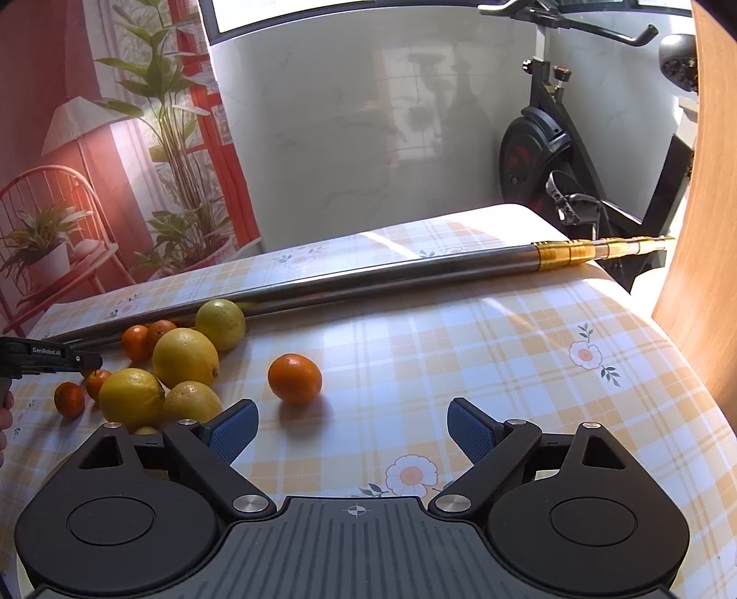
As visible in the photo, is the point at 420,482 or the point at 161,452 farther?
the point at 420,482

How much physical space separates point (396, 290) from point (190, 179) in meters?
0.95

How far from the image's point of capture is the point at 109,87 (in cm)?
61.9

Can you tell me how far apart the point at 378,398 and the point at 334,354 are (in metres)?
0.06

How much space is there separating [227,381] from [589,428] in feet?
0.90

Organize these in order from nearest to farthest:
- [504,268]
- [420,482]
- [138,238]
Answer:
[420,482] → [504,268] → [138,238]

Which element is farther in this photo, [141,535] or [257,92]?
[257,92]

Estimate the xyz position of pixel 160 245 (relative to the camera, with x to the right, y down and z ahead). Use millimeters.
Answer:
(-616, -246, 962)

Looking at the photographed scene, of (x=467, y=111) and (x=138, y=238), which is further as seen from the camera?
(x=467, y=111)

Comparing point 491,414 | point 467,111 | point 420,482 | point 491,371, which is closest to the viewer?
point 420,482

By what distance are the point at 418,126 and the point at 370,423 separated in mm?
1312

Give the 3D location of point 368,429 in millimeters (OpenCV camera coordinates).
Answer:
(10, 72, 225)

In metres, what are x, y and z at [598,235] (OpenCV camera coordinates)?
(0.592, -0.210, 0.659)

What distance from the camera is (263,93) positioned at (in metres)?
1.07

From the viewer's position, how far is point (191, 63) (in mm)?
771

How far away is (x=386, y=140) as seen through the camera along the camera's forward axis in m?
1.23

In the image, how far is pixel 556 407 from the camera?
0.20 m

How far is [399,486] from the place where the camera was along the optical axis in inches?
7.42

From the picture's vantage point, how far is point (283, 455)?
22.0cm

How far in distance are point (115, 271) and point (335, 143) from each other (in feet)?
3.04

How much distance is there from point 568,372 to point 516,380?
0.04 m

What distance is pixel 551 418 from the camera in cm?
19.9

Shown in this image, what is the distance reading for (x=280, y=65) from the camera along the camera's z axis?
1005 mm
